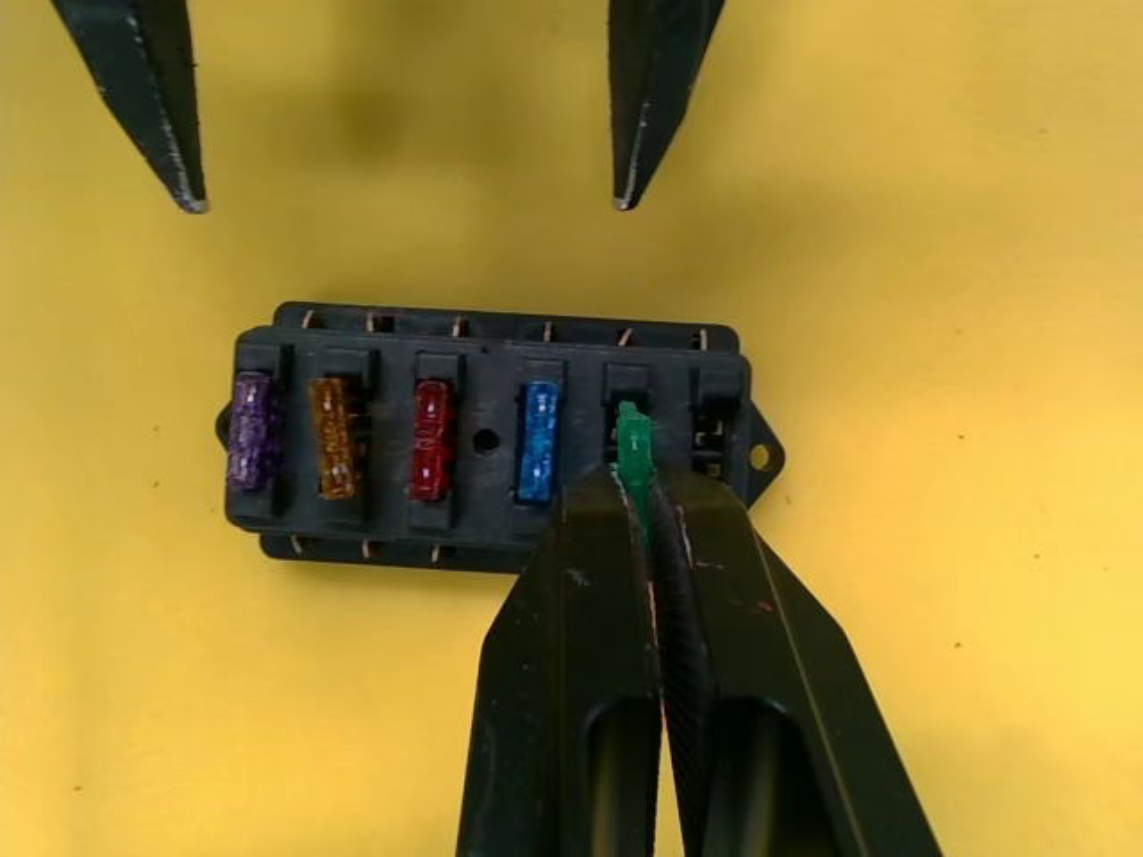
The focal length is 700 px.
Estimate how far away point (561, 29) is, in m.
0.145
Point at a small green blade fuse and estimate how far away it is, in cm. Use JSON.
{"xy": [633, 427], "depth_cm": 10.3}
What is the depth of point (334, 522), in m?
0.115
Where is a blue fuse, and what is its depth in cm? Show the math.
Pixel: (542, 393)
Endpoints: (534, 503), (542, 381)
Apparent size = √((542 - 534)² + (503 - 381)²) = 122 px
Physical size ≈ 1.9 cm
Depth = focal length · physical size / apparent size = 700 · 1.9 / 122 = 10.9 cm
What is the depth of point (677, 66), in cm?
10.9
